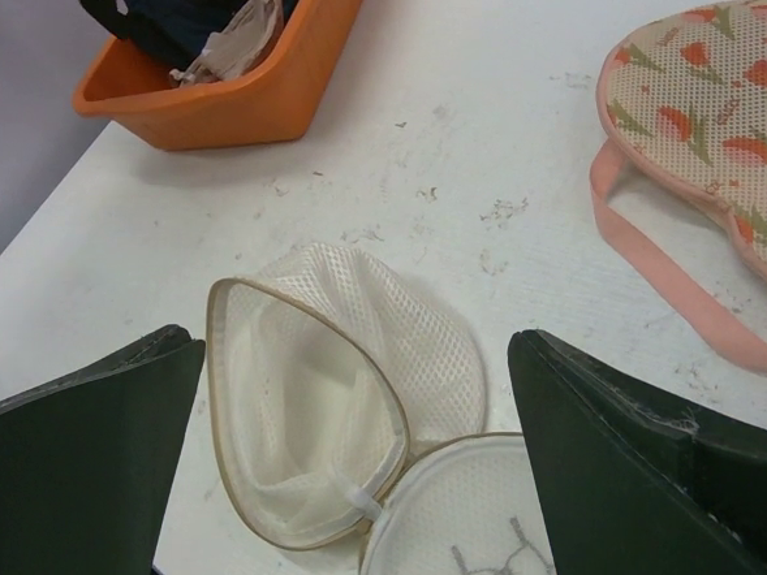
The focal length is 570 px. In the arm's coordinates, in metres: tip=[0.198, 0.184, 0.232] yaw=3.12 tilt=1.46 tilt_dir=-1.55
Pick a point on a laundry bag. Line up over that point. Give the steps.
Laundry bag: at (759, 111)
Going straight down, the gripper lands at: (515, 501)
Offset right in the picture ≈ 0.193 m
Offset up in the picture ≈ 0.212 m
Picture right, in the arm's axes = (cos(yaw), sin(yaw)) = (cos(3.12), sin(3.12)) = (-1.000, 0.022)
Picture up, in the arm's axes = (-sin(yaw), cos(yaw)) = (-0.022, -1.000)
Move = offset right × picture right + offset up × picture up = 0.193 × (-1.000, 0.022) + 0.212 × (-0.022, -1.000) = (-0.198, -0.208) m
Goal = tip + move = (0.198, 0.184) + (-0.198, -0.208) = (0.000, -0.024) m
Distance to move = √((-0.198)² + (-0.208)²) = 0.287 m
Lined up before the move (within 0.02 m)? 0.287 ≥ 0.02, so no
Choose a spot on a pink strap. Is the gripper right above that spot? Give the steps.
Pink strap: at (741, 346)
Going straight down, the gripper lands at: (515, 501)
Offset right in the picture ≈ 0.139 m
Offset up in the picture ≈ 0.071 m
Picture right, in the arm's axes = (cos(yaw), sin(yaw)) = (cos(3.12), sin(3.12)) = (-1.000, 0.022)
Picture up, in the arm's axes = (-sin(yaw), cos(yaw)) = (-0.022, -1.000)
Move = offset right × picture right + offset up × picture up = 0.139 × (-1.000, 0.022) + 0.071 × (-0.022, -1.000) = (-0.141, -0.068) m
Goal = tip + move = (0.198, 0.184) + (-0.141, -0.068) = (0.057, 0.116) m
Distance to move = √((-0.141)² + (-0.068)²) = 0.157 m
Lined up (within 0.02 m)? 0.157 ≥ 0.02, so no
